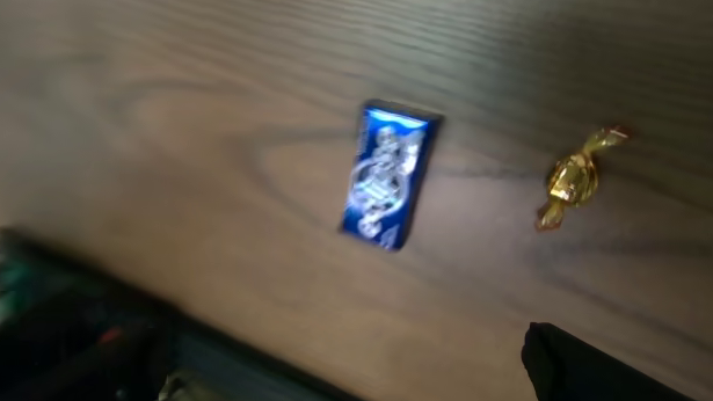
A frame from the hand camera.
From the lens, point (653,123) is about seventeen centimetres away.
For point (222,63) versus point (237,304), closer to the camera is point (222,63).
From the lens, point (111,60) is about twenty-eight centimetres away.
As for point (317,335) and point (664,269), the farther away is point (317,335).
